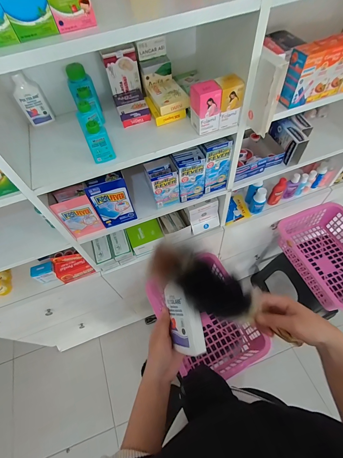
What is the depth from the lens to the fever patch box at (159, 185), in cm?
65.9
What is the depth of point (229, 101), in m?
0.479
